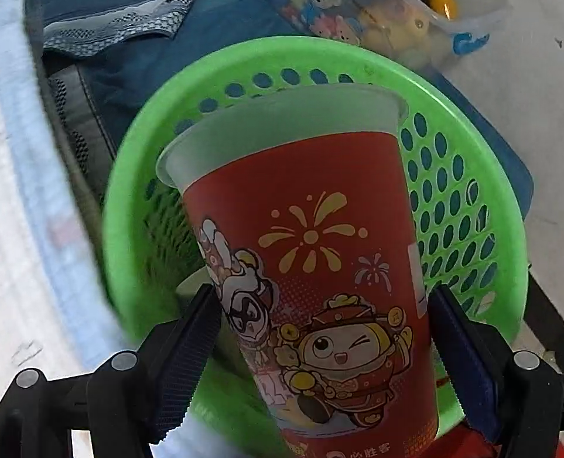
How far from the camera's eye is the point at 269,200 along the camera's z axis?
0.088 metres

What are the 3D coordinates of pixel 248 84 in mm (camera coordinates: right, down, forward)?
(-25, -100, 237)

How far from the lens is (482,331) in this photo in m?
0.083

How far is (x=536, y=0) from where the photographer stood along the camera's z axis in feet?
1.549

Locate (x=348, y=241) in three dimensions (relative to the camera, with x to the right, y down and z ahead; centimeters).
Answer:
(1.6, 0.3, 8.7)

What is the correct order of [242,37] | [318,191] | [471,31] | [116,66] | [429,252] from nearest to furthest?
[318,191] < [429,252] < [471,31] < [116,66] < [242,37]

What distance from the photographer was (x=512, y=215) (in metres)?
0.227

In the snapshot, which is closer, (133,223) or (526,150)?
(133,223)

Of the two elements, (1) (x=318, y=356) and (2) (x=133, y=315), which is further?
(2) (x=133, y=315)

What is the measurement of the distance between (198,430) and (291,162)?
0.128 m

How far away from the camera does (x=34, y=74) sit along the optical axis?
189 mm

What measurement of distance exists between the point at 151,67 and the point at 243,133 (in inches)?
23.41

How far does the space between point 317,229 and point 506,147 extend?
81.7cm

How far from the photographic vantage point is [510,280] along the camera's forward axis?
21.3cm

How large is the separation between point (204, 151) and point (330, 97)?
1.40 inches

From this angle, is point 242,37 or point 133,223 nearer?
point 133,223

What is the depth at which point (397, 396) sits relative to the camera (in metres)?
0.091

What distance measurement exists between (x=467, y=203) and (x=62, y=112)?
0.603m

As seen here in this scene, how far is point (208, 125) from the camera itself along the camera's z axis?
0.089 metres

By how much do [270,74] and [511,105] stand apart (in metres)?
0.689

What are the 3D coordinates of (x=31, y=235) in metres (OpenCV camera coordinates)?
(-0.132, 0.006, 0.156)

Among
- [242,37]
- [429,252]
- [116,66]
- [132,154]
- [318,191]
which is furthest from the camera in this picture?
[242,37]

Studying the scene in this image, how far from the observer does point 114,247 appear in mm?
153
